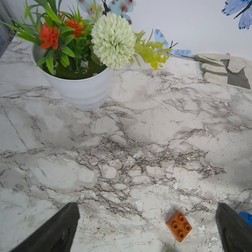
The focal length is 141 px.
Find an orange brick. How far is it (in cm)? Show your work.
Location: (179, 226)
Opposite edges: (171, 232), (187, 220)
Size in pixels = sqrt((187 - 171)**2 + (232 - 220)**2) = 20 px
Physical size ~ 3.4 cm
Depth = focal length * physical size / size in pixels = 141 * 3.4 / 20 = 24.0 cm
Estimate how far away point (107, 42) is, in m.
0.193
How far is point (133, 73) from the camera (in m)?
0.389
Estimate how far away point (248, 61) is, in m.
0.475
